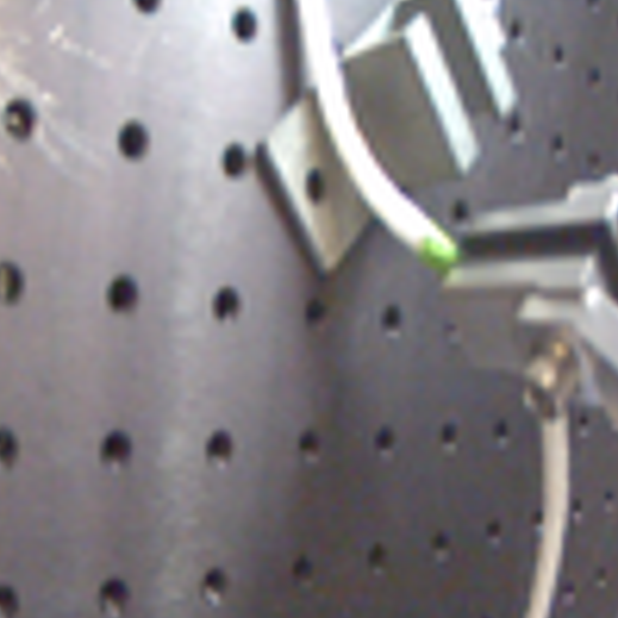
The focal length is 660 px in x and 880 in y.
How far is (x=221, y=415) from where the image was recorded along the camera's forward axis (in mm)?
146

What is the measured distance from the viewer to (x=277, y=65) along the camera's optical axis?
0.493 ft

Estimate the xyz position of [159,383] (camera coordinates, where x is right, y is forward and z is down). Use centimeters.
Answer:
(-3.2, 13.8, 1.2)

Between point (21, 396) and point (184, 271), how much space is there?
40 millimetres

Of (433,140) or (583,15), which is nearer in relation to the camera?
(433,140)

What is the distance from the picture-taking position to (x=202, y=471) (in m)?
0.144

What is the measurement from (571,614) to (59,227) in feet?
0.698

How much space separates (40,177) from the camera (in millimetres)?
121

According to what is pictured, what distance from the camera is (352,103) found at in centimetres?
15.9

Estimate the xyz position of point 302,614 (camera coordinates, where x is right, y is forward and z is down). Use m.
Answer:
(-0.002, 0.161, 0.059)

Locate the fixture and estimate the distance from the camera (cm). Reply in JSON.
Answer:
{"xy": [427, 53], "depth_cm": 13.9}

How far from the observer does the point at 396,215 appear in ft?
0.482

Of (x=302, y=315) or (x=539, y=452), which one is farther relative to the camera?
(x=539, y=452)

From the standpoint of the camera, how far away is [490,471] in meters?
0.200

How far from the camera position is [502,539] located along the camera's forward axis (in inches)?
8.08

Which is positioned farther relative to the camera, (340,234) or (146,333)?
(340,234)

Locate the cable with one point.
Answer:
(333, 109)

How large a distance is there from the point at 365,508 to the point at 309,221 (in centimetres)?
6.0
